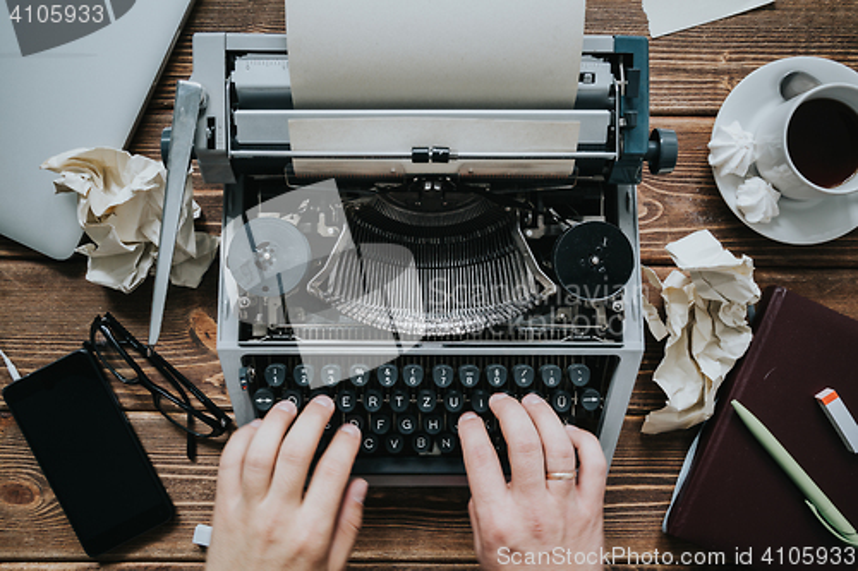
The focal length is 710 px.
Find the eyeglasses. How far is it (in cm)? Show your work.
Position in the image: (162, 393)
Endpoints: (93, 324), (220, 434)
Size in the image = √((220 − 93)² + (434 − 324)²) = 168 px
Physical size ≈ 13.4 cm
Distance = focal length × physical size ÷ size in the image = 710 × 13.4 ÷ 168 = 56.6 cm
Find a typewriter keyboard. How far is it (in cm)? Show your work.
Position in the image: (426, 400)
Endpoints: (254, 403), (604, 393)
Size in the image = √((604 − 254)² + (403 − 393)²) = 350 px
Physical size ≈ 25.3 cm
Distance = focal length × physical size ÷ size in the image = 710 × 25.3 ÷ 350 = 51.3 cm
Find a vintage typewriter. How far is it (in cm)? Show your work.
Position in the image: (421, 256)
Endpoints: (174, 168), (637, 297)
Size in the image = √((637 − 174)² + (297 − 168)²) = 481 px
Physical size ≈ 33.0 cm
Distance = focal length × physical size ÷ size in the image = 710 × 33.0 ÷ 481 = 48.7 cm
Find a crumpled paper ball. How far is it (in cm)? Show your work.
Position in the image: (699, 328)
Endpoints: (678, 427), (714, 237)
Size in the image = √((714 − 678)² + (427 − 237)²) = 193 px
Physical size ≈ 14.8 cm
Distance = focal length × physical size ÷ size in the image = 710 × 14.8 ÷ 193 = 54.4 cm
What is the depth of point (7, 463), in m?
0.57
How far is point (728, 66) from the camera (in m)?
0.57
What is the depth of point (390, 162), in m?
0.45
